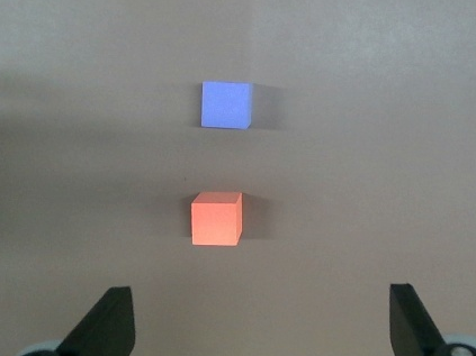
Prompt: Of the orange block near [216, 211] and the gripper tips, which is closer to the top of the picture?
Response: the orange block near [216, 211]

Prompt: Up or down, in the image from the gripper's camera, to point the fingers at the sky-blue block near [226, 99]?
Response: up

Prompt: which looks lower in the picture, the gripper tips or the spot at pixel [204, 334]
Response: the spot at pixel [204, 334]

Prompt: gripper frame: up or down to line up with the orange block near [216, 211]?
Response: down

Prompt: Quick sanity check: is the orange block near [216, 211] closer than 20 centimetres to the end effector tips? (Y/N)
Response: N

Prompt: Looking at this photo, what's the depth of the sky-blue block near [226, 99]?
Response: about 57.1 centimetres

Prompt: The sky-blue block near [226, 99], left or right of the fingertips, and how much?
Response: 6.9 centimetres left

